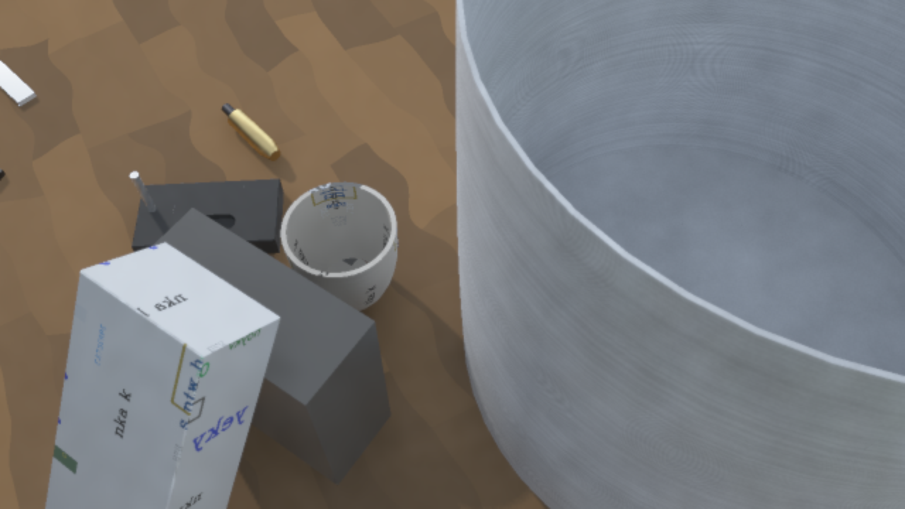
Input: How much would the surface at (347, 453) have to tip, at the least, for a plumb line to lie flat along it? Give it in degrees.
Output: 0 deg
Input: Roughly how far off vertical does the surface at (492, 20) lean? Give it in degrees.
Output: 0 deg
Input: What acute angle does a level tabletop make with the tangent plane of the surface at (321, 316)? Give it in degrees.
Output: 0 deg
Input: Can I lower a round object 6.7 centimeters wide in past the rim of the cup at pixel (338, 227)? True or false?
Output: false
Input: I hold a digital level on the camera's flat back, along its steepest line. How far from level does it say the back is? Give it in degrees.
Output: 33 deg
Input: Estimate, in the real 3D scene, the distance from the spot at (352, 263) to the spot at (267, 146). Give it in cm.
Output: 8.5 centimeters
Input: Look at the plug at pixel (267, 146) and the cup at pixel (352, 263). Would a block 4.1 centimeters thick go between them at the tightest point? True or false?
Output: true
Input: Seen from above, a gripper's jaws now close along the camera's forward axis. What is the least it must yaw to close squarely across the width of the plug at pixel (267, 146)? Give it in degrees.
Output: 47 deg
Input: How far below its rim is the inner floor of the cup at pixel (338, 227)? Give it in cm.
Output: 4.7 centimeters
